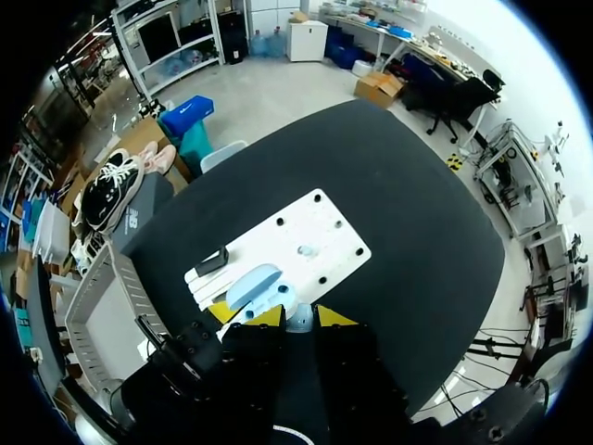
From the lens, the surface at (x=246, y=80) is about sixty-seven inches away.
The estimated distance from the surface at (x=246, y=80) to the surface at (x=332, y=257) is ninety-three inches.
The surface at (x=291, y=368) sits eleven inches from the camera.
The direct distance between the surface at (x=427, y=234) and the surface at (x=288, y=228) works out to eleven inches.
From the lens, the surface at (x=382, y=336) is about eleven inches away.
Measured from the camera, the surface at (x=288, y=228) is thirteen inches away.
